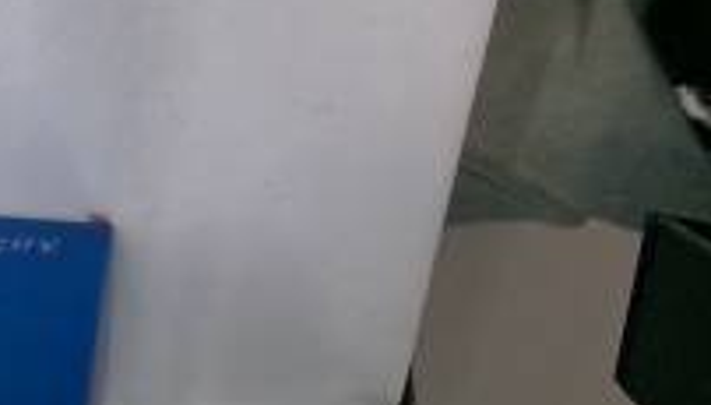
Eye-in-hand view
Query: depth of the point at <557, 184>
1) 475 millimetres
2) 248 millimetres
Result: 1
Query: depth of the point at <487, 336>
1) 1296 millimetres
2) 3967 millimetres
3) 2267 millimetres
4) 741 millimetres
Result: 1
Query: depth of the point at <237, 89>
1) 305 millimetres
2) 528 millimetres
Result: 1
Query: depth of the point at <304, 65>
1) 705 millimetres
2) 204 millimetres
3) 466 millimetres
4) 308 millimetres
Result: 4
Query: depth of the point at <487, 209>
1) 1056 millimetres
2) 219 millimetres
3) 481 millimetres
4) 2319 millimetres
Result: 3
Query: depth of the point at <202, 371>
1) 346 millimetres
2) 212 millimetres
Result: 1
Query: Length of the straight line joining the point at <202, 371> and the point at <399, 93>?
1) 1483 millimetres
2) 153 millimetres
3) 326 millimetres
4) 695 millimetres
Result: 2
